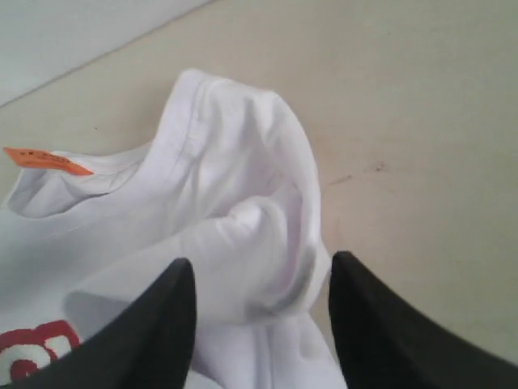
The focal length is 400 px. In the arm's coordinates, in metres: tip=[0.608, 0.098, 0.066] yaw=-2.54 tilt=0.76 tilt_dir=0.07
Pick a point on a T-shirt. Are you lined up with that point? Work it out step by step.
T-shirt: at (220, 194)
Where the gripper would land if it went straight down: (350, 259)
Offset right in the image ≈ -0.067 m
Offset up in the image ≈ 0.025 m
Image right, in the arm's axes = (cos(yaw), sin(yaw)) = (cos(-2.54), sin(-2.54)) = (-0.824, -0.566)
Image up, in the arm's axes = (-sin(yaw), cos(yaw)) = (0.566, -0.824)
Move = offset right · image right + offset up · image up = -0.067 · (-0.824, -0.566) + 0.025 · (0.566, -0.824) = (0.069, 0.017) m
New position = tip + move = (0.608, 0.098) + (0.069, 0.017) = (0.677, 0.115) m
Distance to move = √(0.069² + 0.017²) = 0.071 m
Lined up (within 0.02 m)? 0.071 ≥ 0.02, so no
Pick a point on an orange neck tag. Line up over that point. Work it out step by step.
Orange neck tag: at (24, 157)
Where the gripper would land if it went straight down: (350, 259)
Offset right in the image ≈ -0.152 m
Offset up in the image ≈ 0.042 m
Image right, in the arm's axes = (cos(yaw), sin(yaw)) = (cos(-2.54), sin(-2.54)) = (-0.824, -0.566)
Image up, in the arm's axes = (-sin(yaw), cos(yaw)) = (0.566, -0.824)
Move = offset right · image right + offset up · image up = -0.152 · (-0.824, -0.566) + 0.042 · (0.566, -0.824) = (0.149, 0.051) m
New position = tip + move = (0.608, 0.098) + (0.149, 0.051) = (0.757, 0.149) m
Distance to move = √(0.149² + 0.051²) = 0.157 m
Lined up to begin with (within 0.02 m)? 0.157 ≥ 0.02, so no
